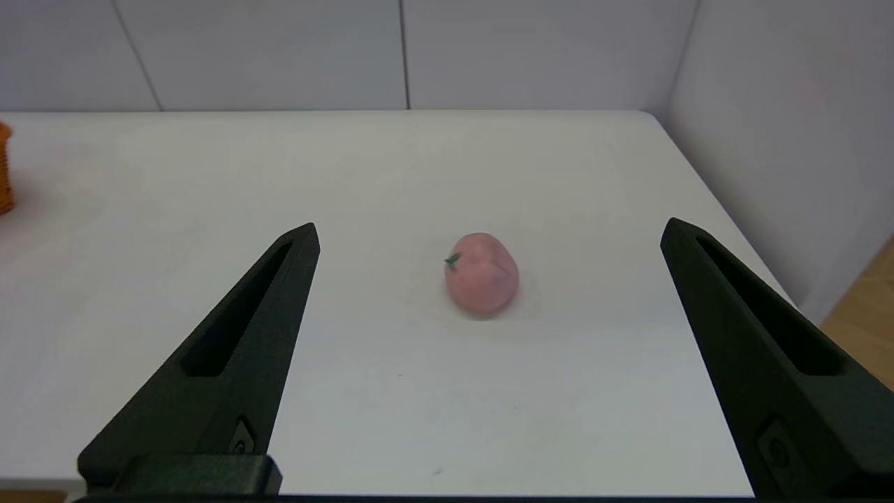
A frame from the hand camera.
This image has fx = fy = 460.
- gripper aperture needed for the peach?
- About 0.075 m
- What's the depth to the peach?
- About 0.439 m
